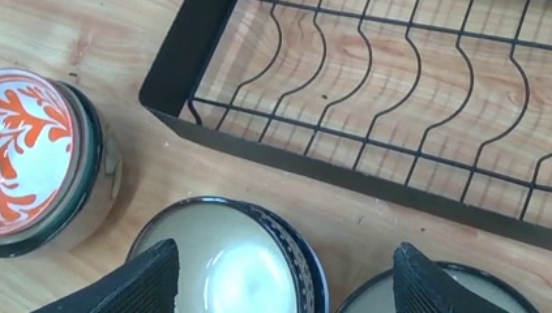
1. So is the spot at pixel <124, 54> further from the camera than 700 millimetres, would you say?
no
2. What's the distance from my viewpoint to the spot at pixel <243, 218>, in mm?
294
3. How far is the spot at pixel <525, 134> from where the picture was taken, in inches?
13.4
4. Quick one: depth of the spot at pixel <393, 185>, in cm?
31.7
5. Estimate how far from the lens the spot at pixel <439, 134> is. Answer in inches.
14.2
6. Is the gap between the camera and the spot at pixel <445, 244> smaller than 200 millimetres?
no
